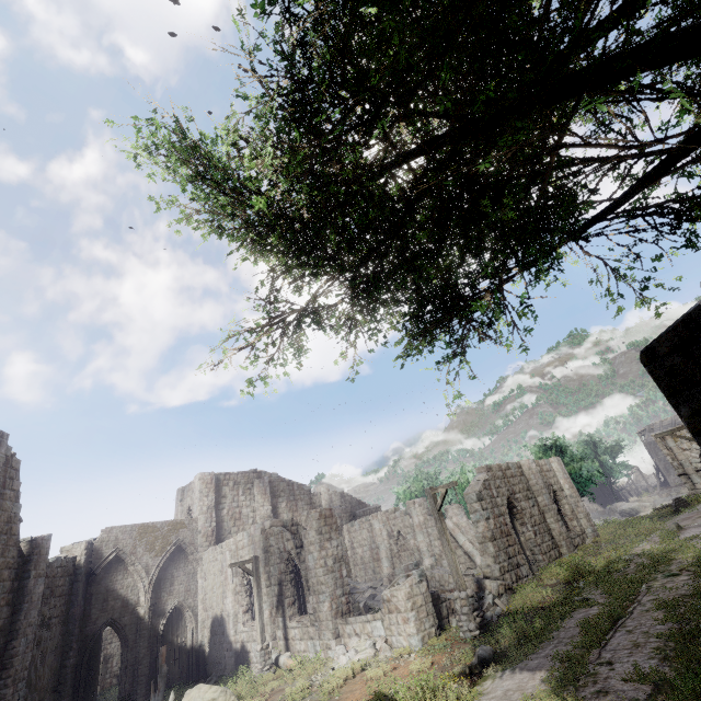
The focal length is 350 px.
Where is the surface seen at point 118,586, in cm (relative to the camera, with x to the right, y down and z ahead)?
(-1491, 1519, 2256)

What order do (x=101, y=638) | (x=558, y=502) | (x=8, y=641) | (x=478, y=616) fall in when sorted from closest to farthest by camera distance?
1. (x=478, y=616)
2. (x=8, y=641)
3. (x=101, y=638)
4. (x=558, y=502)

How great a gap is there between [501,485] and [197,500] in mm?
23143

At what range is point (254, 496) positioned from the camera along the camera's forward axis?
104 ft

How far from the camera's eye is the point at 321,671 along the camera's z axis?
12922 mm

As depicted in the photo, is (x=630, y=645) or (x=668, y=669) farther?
(x=630, y=645)

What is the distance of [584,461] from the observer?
96.2 ft

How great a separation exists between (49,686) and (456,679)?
71.7 feet

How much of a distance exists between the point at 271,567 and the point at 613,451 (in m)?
72.2

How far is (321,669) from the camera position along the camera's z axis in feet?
42.5

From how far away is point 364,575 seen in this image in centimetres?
3288

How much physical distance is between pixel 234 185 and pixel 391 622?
590 inches

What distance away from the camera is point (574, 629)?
968 cm

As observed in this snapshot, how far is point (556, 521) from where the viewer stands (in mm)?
22094

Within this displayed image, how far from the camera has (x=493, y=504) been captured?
19344 millimetres

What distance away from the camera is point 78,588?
20.7 metres

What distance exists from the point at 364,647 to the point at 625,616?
8.73 metres

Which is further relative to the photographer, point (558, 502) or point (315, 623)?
point (558, 502)

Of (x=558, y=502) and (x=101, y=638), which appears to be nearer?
(x=101, y=638)

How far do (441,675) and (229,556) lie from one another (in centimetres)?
1778

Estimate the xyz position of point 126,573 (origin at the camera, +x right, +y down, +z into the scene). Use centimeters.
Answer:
(-1480, 1473, 2316)

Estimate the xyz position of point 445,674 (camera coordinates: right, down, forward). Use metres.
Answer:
(2.54, 8.68, 9.40)

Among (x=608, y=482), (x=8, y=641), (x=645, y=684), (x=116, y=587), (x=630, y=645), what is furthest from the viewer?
(x=608, y=482)
